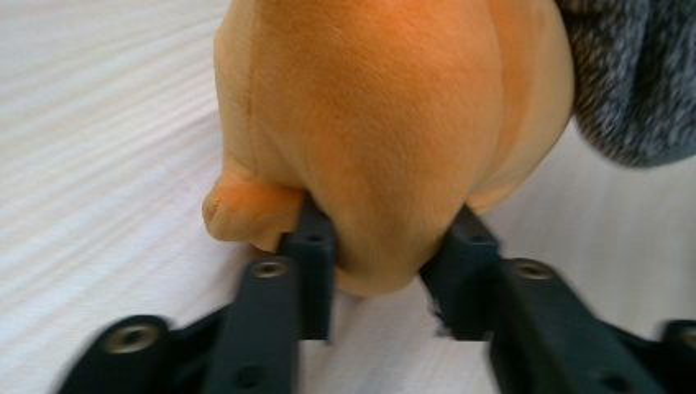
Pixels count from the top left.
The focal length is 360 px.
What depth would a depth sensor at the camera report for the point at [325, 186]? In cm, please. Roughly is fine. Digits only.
8

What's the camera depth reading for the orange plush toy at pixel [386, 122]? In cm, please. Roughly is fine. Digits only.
7

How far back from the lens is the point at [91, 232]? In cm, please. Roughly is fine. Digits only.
13

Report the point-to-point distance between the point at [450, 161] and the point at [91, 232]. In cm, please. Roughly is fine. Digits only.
13

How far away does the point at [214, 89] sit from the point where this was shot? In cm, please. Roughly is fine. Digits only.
19

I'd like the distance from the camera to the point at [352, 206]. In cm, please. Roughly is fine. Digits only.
8

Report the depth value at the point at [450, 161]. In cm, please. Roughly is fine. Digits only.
7

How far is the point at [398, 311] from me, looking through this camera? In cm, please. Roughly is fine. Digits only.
14

